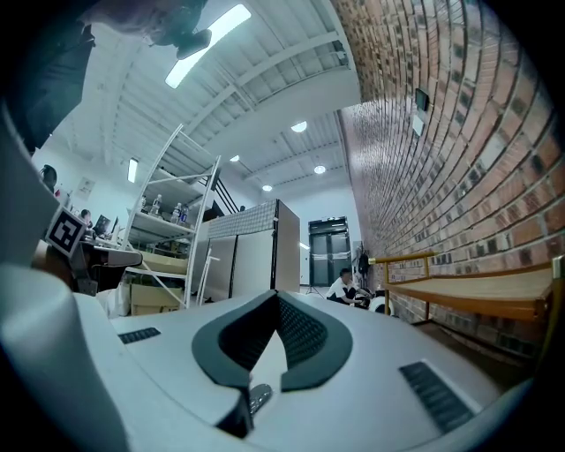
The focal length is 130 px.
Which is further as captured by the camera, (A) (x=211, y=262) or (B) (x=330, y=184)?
(B) (x=330, y=184)

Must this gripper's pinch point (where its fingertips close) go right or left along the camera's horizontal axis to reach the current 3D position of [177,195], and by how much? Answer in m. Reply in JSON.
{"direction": "left", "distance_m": 1.148}

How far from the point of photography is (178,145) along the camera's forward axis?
1126mm

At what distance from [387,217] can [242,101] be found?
2.578m

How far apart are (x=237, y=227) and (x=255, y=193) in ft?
19.693

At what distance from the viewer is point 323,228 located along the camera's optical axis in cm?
641.4

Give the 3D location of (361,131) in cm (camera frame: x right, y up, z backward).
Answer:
(130.4, 143.5, -162.4)

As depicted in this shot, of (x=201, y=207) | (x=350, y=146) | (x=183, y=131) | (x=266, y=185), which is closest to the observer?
(x=201, y=207)

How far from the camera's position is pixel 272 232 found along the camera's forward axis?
6.292 feet

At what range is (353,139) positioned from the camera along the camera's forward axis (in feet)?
8.111

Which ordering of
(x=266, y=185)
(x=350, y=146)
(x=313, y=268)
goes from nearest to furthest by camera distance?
(x=350, y=146) → (x=313, y=268) → (x=266, y=185)

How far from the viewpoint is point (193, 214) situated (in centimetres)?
449.4

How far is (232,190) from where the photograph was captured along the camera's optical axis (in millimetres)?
6500

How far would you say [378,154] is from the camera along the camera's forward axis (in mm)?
1252

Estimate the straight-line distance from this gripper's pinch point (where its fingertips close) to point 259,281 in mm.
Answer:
1865

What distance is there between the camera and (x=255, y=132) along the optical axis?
1743 mm

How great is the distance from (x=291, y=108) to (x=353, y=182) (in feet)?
14.370

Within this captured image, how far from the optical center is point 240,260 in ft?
7.116

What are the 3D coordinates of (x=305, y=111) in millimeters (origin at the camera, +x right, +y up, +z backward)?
(349, 1415, -1379)

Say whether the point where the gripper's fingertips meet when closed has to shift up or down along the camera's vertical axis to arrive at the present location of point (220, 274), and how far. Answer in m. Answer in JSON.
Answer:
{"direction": "down", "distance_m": 0.913}

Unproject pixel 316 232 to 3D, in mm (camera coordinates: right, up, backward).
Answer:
(1957, -458, -6523)

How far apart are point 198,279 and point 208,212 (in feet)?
8.169

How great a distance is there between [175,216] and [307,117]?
75.48 inches

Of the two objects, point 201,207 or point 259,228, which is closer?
point 201,207

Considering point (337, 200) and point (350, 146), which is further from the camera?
point (337, 200)

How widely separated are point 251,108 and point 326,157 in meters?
5.515

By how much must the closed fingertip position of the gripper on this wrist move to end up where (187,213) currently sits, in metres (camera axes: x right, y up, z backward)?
(-0.884, 0.155, -1.073)
